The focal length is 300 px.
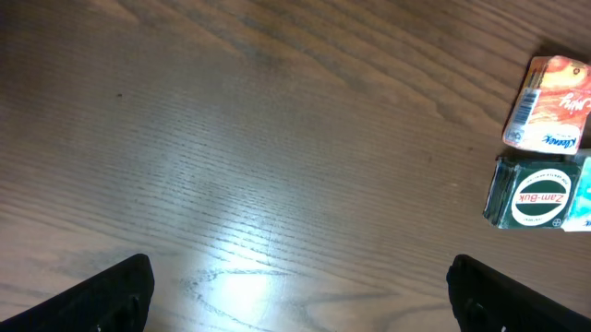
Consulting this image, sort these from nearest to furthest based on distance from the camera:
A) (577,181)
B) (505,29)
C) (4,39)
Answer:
(4,39), (505,29), (577,181)

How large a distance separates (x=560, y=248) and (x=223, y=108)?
14.59 inches

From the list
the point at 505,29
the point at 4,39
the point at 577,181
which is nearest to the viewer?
the point at 4,39

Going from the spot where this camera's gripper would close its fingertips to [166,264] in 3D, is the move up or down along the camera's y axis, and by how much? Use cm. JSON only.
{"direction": "down", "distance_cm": 5.7}

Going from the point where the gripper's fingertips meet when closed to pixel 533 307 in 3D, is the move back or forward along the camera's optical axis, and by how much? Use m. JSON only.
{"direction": "back", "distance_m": 0.033}

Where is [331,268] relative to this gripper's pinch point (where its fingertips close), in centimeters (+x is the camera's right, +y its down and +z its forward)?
(3.3, 6.7, 20.1)

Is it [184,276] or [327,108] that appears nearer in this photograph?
[327,108]

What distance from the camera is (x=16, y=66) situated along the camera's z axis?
0.715 feet

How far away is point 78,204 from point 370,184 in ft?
0.836

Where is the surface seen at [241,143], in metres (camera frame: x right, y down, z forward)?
(-0.047, -0.019, 0.250)

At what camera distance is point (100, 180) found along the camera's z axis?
0.816ft

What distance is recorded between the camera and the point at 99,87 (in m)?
0.227

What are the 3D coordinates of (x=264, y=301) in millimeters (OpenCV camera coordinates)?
(-34, 135, 301)

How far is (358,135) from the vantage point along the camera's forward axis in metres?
0.257

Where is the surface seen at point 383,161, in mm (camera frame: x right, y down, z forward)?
(76, -4, 267)

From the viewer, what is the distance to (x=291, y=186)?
26.6 cm

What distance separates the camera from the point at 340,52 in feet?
0.771

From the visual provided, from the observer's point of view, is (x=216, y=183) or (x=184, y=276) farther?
(x=184, y=276)

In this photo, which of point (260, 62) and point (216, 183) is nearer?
point (260, 62)

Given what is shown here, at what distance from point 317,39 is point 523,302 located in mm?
212

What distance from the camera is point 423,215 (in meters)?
0.287

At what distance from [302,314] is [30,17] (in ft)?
1.110

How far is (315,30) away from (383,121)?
92 millimetres

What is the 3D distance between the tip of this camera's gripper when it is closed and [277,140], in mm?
167

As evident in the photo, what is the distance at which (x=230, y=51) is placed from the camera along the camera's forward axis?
228 millimetres

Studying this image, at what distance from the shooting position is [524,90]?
0.813 feet

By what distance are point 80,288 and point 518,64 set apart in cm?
32.0
